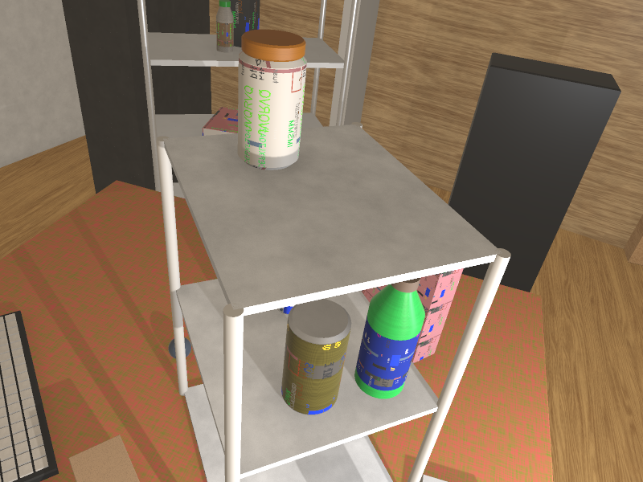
Depth-wise, pixel 418,361 exceeds the bottle seen at 390,339 by 0.422 meters.
Of the can seen at 314,355 and pixel 420,61, the one in front from the camera's view is the can seen at 314,355.
Depth-wise, pixel 530,432 exceeds pixel 262,120 by 0.346 meters.
Looking through the camera, the jar seen at 270,98 is about 0.496 meters away.
The camera's distance to pixel 348,233 comes out to 0.465 meters.
In this photo, of pixel 267,346 and pixel 105,378, the more distant one is pixel 105,378.
The real-world distance between the can seen at 314,355 and the jar seen at 270,98 is approximately 0.258 meters.
